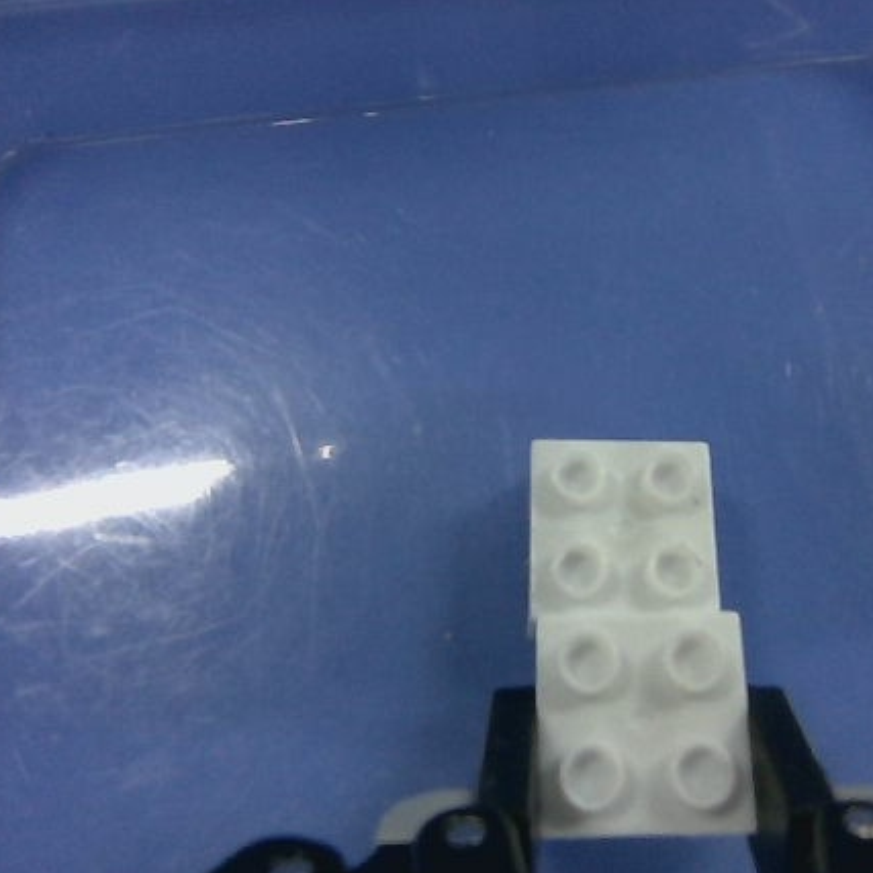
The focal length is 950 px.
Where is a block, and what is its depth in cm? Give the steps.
Pixel: (642, 743)
Endpoints: (642, 612), (647, 835)
Span in the image = √((647 - 642)² + (835 - 612)²) = 223 px
Physical span ≈ 3.2 cm
Depth = focal length × physical span / span in the image = 950 × 3.2 / 223 = 13.6 cm
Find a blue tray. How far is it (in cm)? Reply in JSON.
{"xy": [293, 225], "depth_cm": 20.8}
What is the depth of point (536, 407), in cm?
19.4
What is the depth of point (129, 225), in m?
0.206
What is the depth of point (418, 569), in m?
0.180
